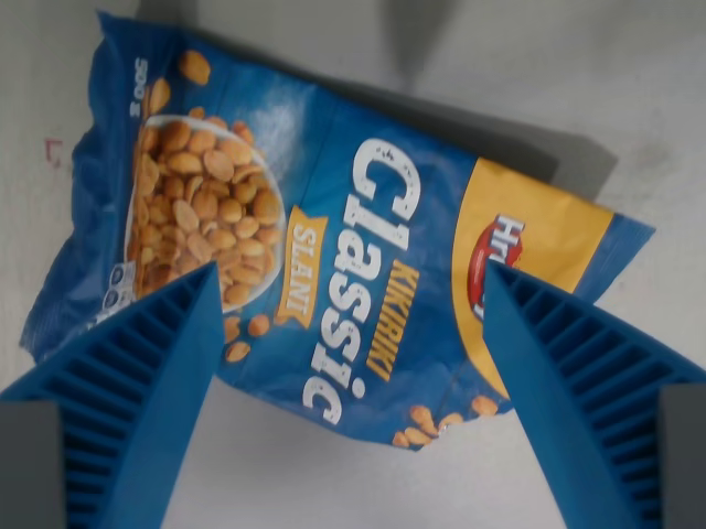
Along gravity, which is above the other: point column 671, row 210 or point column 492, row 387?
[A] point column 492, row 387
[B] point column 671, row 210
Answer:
A
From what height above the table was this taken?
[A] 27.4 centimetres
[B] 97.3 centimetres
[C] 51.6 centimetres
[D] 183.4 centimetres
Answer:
A
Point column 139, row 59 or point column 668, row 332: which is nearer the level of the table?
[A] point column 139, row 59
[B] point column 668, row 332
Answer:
B
